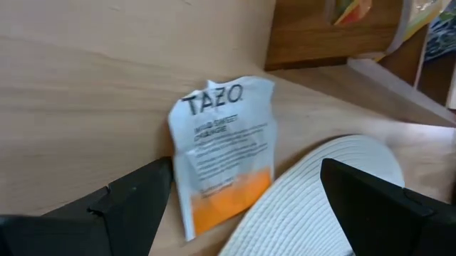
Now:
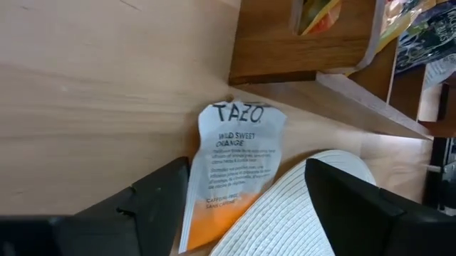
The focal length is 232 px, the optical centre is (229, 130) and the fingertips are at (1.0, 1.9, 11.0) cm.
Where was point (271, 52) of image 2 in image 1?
[304, 41]
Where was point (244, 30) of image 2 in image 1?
[280, 21]
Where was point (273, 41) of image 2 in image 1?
[307, 31]
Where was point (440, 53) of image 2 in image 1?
out of view
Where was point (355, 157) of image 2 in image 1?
[380, 144]
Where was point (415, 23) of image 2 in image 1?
[447, 9]
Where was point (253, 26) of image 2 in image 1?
[288, 17]
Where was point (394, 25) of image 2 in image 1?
[424, 12]
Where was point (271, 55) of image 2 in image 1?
[304, 43]
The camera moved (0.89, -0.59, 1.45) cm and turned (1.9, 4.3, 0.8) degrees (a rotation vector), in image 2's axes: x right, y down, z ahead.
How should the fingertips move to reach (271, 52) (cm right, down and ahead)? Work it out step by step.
Match in image 1: (304, 41)
Lens distortion: small, but the parallax is too slight for a reliable depth
Depth ≈ 9.4 cm
Right of the camera = (x - centre x) · depth / focal length = (271 - 229) · 9.4 / 232 = 1.7 cm
Down from the camera = (y - centre y) · depth / focal length = (52 - 130) · 9.4 / 232 = -3.2 cm
From the fingertips = (right, down, depth) - fingertips = (1.7, -3.2, 9.4) - (1.0, 1.9, 11.0) = (0.7, -5.1, -1.6) cm
Would closing now pinch that exact spot? no
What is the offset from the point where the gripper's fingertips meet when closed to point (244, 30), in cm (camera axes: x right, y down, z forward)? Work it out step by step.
Match in image 1: (280, 21)
Lens distortion: small
With the camera's turn undone = (280, 21) rotated by (-1.9, -4.3, -0.8) degrees = (260, 31)
Shift in x = 260 - 244 = 16 px
Pixels from centre = 260 - 229 = 31 px
Depth = (focal length · move right - pixels from centre · move ahead) / shift = (232 · 0.89 - 31 · 1.45) / 16 = (206.48 - 44.95) / 16 = 161.53 / 16 = 10.1 cm
Right of the camera = (x - centre x) · depth / focal length = (244 - 229) · 10.1 / 232 = 0.7 cm
Down from the camera = (y - centre y) · depth / focal length = (30 - 130) · 10.1 / 232 = -4.4 cm
From the fingertips = (right, down, depth) - fingertips = (0.7, -4.4, 10.1) - (1.0, 1.9, 11.0) = (-0.3, -6.3, -0.9) cm
Would closing now pinch that exact spot? no
